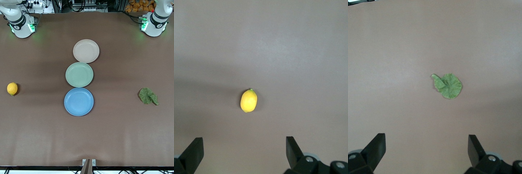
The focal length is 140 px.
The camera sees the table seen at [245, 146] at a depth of 613 millimeters.
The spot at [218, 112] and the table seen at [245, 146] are 195 millimeters apart.
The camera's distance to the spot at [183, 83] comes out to 537 millimeters.
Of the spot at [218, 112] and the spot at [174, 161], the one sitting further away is the spot at [218, 112].
